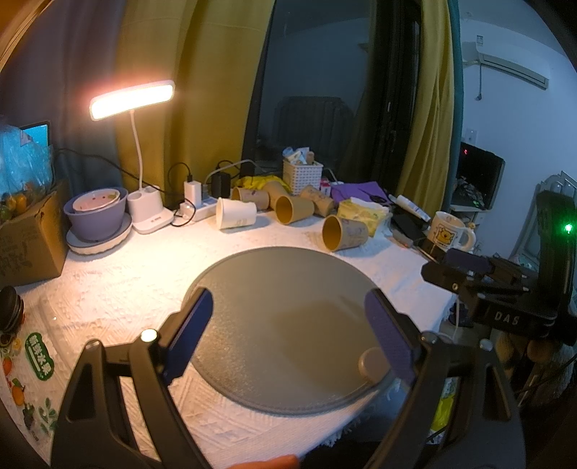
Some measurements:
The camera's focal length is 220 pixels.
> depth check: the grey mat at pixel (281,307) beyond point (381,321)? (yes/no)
yes
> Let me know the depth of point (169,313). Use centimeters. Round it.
26
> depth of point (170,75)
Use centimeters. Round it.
34
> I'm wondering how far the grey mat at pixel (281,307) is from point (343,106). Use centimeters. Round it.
98
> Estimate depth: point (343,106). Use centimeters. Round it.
91
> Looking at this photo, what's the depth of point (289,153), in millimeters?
640
